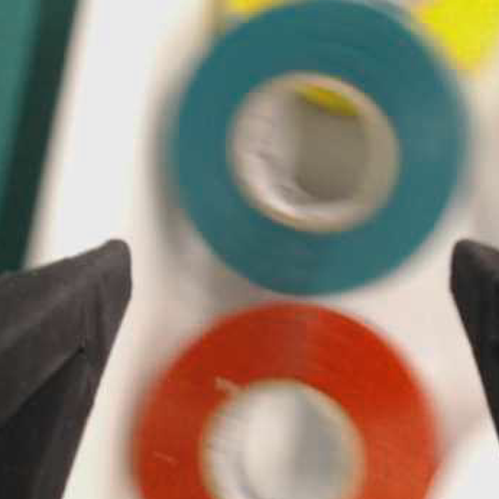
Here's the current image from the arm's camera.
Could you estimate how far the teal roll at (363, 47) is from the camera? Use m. 0.206
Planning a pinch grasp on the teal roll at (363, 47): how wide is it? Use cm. 6.9
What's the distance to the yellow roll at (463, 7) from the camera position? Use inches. 8.8
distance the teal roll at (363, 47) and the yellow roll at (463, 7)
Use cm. 3.4
